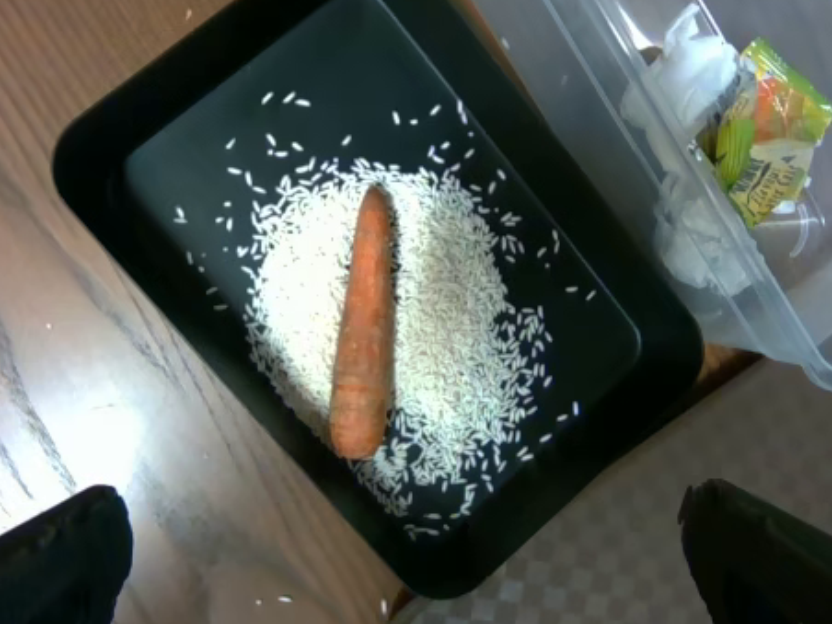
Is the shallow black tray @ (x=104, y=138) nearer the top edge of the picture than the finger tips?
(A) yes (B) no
(A) yes
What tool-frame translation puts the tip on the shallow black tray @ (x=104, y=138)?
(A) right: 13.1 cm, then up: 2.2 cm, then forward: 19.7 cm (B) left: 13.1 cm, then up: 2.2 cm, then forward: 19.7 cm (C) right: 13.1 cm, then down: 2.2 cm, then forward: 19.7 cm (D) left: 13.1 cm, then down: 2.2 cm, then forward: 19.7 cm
(B) left: 13.1 cm, then up: 2.2 cm, then forward: 19.7 cm
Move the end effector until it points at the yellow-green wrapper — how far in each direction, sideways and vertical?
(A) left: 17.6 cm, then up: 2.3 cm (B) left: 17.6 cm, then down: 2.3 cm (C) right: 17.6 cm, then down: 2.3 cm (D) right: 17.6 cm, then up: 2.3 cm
(D) right: 17.6 cm, then up: 2.3 cm
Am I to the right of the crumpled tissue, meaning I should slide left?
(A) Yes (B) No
(B) No
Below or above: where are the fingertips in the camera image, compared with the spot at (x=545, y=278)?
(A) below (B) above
(A) below
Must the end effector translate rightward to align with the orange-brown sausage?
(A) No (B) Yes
(A) No
